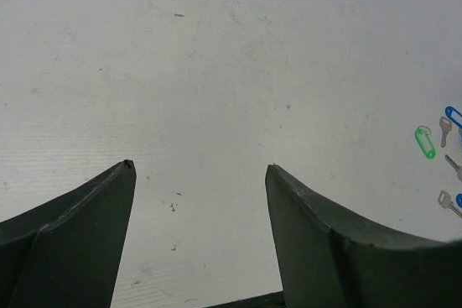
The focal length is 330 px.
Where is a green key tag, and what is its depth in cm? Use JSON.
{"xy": [423, 133], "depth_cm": 50.3}
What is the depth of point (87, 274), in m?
0.095
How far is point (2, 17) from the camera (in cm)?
35.3
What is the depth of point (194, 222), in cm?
36.7
